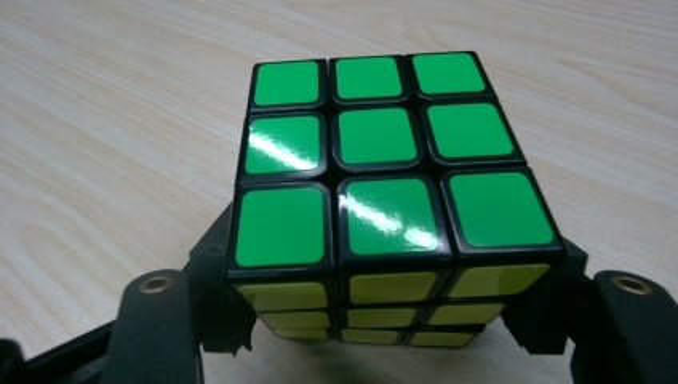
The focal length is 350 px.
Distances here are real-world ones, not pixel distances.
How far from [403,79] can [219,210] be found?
0.279 ft

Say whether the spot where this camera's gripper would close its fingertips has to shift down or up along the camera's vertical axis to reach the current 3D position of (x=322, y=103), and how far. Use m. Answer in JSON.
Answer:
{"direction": "up", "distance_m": 0.026}

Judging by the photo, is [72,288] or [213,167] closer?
[72,288]

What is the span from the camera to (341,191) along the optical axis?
62 millimetres

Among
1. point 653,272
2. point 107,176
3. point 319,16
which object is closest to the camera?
point 653,272

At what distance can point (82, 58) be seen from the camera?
0.192 m

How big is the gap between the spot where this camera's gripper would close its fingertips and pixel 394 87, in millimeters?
46

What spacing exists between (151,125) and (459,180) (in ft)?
0.481

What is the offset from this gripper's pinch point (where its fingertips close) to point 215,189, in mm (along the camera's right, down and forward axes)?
(-57, -7, 23)

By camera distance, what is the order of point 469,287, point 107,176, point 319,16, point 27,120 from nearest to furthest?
point 469,287, point 107,176, point 27,120, point 319,16

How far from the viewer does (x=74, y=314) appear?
0.361ft

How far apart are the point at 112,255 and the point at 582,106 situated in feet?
0.656

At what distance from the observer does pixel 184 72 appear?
0.591 feet

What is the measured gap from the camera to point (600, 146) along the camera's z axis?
0.459 feet

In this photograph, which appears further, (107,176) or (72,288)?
(107,176)

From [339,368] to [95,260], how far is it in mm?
92

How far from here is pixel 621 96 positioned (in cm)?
15.6

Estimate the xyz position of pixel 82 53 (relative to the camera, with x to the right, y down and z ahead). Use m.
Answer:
(-0.145, -0.078, 0.195)

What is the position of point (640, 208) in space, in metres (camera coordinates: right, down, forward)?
(0.108, 0.006, 0.123)

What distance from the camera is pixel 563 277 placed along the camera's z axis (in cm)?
6.2

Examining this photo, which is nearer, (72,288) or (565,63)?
(72,288)

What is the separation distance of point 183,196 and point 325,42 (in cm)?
11.3

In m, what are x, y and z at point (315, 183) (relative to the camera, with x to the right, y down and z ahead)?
(-0.004, -0.002, 0.064)

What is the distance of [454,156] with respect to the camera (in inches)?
2.58

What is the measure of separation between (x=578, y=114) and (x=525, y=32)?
0.210 feet

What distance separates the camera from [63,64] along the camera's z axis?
19.0 centimetres

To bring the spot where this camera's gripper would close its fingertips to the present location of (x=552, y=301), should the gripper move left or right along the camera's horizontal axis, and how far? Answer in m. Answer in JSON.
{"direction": "right", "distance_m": 0.031}
